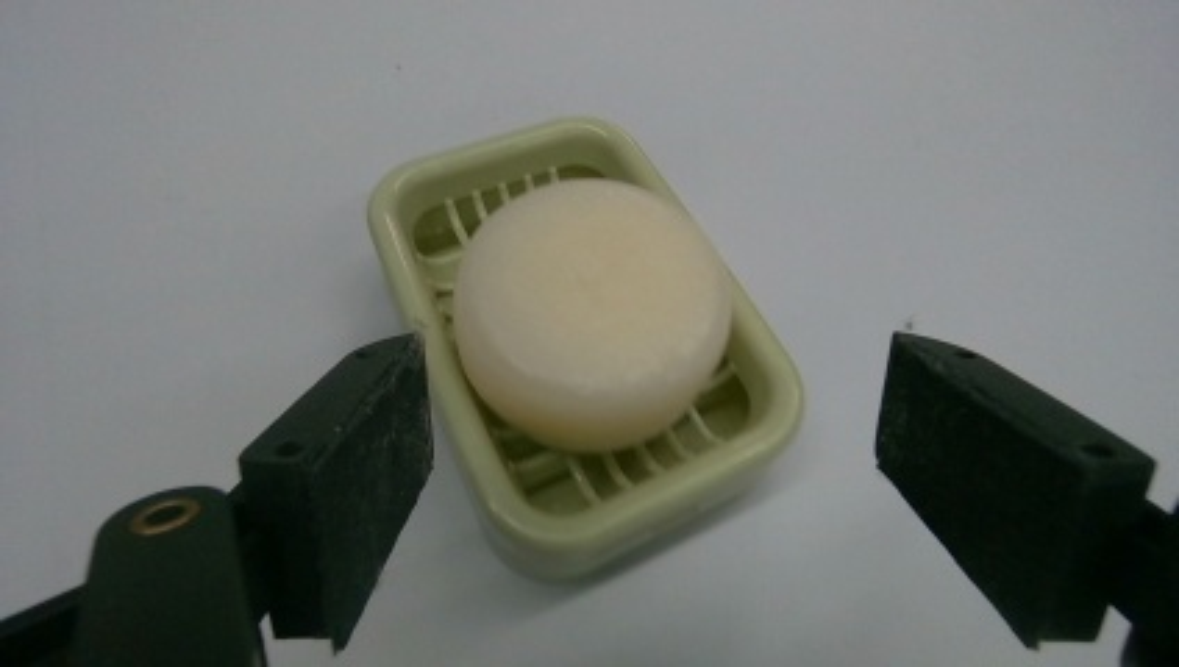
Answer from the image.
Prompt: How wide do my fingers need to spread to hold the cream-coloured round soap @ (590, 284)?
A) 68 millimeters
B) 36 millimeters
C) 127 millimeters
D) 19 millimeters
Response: A

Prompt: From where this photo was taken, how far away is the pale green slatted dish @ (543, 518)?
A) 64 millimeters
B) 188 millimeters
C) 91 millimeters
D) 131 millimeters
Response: D

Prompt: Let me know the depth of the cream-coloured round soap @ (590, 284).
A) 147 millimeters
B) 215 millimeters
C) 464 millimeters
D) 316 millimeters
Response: A

